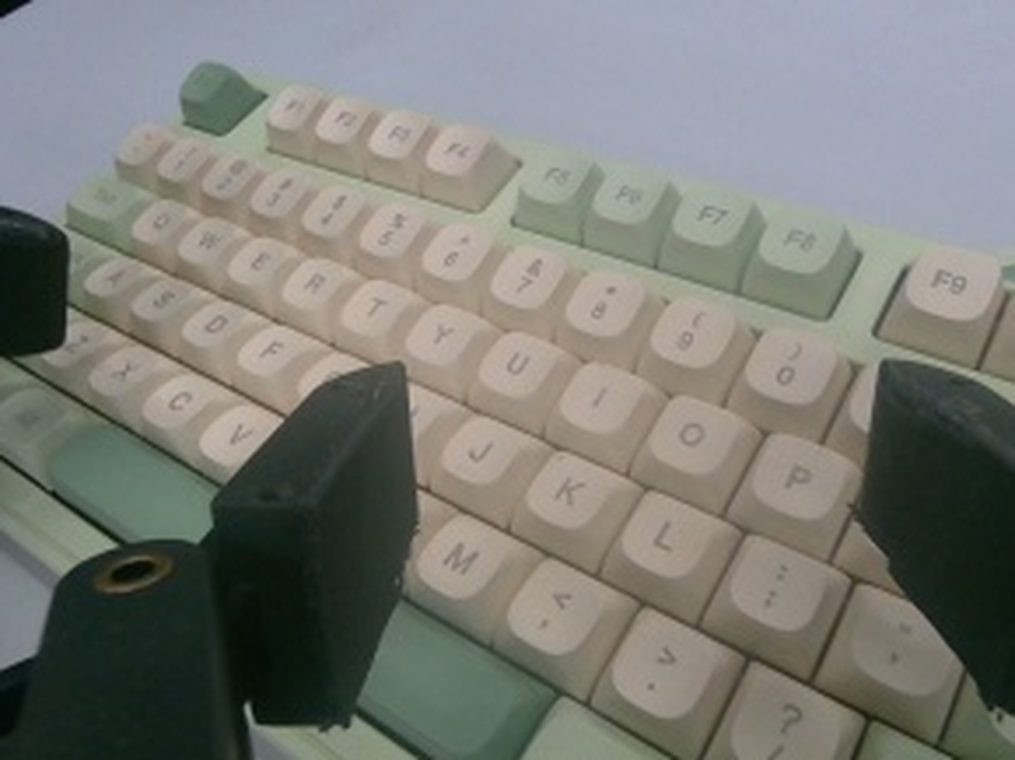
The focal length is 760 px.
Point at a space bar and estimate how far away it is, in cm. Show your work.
Position in the image: (138, 492)
Opposite edges: (109, 528), (156, 450)
Apparent size = √((156 - 109)² + (528 - 450)²) = 91 px
True size ≈ 1.7 cm
Distance from the camera = focal length · true size / apparent size = 760 · 1.7 / 91 = 14.2 cm
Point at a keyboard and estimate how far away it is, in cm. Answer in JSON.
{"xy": [666, 674], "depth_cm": 11.0}
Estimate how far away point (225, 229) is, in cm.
18.6
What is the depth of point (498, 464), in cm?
13.6
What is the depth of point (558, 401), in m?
0.143
